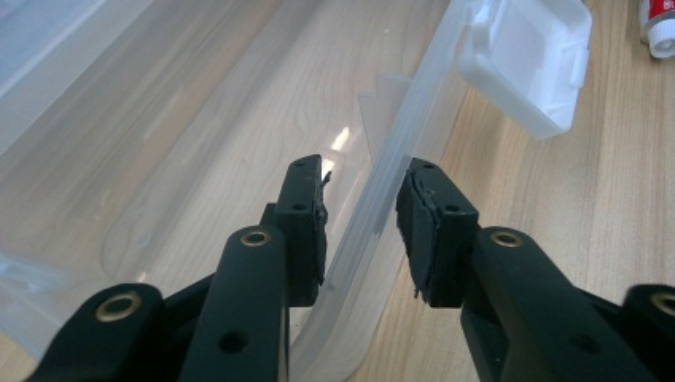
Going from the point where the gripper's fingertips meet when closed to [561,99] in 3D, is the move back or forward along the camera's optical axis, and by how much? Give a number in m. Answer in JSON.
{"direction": "forward", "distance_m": 0.023}

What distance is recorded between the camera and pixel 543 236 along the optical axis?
16.5cm

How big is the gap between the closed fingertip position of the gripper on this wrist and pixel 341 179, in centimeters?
9.1

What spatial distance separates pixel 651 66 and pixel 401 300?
199 mm

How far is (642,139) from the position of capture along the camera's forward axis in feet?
0.585

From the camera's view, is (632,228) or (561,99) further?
(632,228)

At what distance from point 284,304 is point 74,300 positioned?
19.8cm

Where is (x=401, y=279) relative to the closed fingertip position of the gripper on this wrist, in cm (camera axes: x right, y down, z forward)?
(2.1, 4.1, 5.6)

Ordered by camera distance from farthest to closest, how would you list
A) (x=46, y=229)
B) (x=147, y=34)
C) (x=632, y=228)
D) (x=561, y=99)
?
(x=147, y=34)
(x=46, y=229)
(x=632, y=228)
(x=561, y=99)

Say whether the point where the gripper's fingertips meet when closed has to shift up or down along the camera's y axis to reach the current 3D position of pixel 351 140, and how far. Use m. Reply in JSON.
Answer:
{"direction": "up", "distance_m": 0.033}

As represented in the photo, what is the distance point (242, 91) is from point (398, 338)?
0.645 ft

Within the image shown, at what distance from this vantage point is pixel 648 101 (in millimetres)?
188

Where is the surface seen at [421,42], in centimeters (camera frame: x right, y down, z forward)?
(5.9, -10.6, 24.5)

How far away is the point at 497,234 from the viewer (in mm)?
76

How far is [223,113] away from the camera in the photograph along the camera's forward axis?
24.6 cm

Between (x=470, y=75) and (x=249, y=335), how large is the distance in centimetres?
10.8

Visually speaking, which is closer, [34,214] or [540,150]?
[540,150]

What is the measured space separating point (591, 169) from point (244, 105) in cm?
21.5

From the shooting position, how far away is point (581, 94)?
0.198 metres

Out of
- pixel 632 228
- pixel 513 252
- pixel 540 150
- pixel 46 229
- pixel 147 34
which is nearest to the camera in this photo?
pixel 513 252

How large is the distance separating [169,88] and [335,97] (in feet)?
0.450

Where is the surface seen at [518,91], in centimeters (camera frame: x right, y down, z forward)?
(6.4, -3.6, 12.3)

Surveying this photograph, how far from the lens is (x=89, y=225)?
22.1 centimetres

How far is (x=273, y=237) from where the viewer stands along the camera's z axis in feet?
0.251

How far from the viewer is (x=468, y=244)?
0.079m

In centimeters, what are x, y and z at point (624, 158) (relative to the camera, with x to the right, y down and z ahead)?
(14.7, -1.7, 17.5)

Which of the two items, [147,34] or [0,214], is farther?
[147,34]
